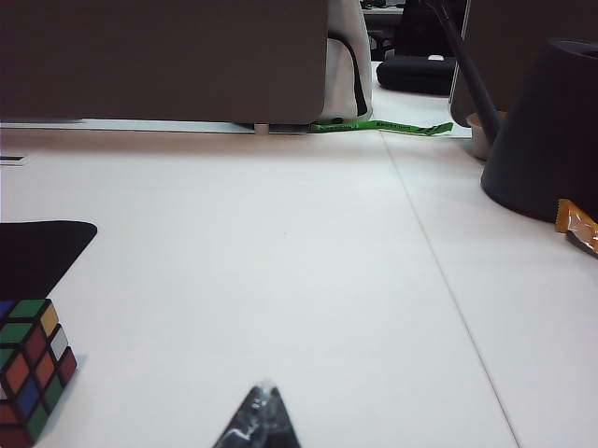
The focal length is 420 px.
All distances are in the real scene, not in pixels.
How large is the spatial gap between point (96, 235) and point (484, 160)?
20.38 inches

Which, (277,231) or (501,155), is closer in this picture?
(277,231)

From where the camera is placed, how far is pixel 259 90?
659 millimetres

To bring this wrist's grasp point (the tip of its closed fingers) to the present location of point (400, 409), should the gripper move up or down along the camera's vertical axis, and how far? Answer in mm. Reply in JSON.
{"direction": "down", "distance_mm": 77}

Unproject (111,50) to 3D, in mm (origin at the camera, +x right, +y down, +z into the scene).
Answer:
(-285, -254, 631)

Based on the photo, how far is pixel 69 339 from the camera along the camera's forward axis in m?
0.30

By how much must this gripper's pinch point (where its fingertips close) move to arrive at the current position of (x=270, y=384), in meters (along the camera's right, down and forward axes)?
(-0.013, 0.067, 0.179)

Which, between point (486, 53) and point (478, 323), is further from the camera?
point (486, 53)

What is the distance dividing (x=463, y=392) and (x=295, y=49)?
0.52 m

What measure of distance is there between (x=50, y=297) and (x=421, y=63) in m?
0.90

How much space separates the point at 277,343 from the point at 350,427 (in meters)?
0.08

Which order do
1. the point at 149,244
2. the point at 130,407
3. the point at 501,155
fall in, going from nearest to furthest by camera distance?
the point at 130,407
the point at 149,244
the point at 501,155

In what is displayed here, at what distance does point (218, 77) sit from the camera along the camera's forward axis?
65.0 centimetres

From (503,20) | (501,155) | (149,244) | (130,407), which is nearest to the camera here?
(130,407)

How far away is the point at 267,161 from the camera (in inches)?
23.61

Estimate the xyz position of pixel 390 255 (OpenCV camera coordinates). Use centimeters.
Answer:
(8.1, 3.1, 40.4)

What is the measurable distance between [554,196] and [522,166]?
4.6cm

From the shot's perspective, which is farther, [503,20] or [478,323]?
[503,20]

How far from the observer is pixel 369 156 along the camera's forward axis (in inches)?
24.61

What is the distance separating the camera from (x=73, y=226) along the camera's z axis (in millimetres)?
434

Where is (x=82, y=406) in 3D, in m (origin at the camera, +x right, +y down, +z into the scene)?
(-0.134, 0.111, 0.258)

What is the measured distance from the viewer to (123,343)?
0.30m

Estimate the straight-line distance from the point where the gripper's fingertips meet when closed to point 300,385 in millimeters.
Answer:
192

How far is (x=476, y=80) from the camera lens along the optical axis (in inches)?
22.14

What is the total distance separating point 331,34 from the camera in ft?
2.23

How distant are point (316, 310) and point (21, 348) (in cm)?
19.4

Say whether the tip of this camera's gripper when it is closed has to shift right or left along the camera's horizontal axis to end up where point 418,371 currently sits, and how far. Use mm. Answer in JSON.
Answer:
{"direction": "right", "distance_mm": 85}
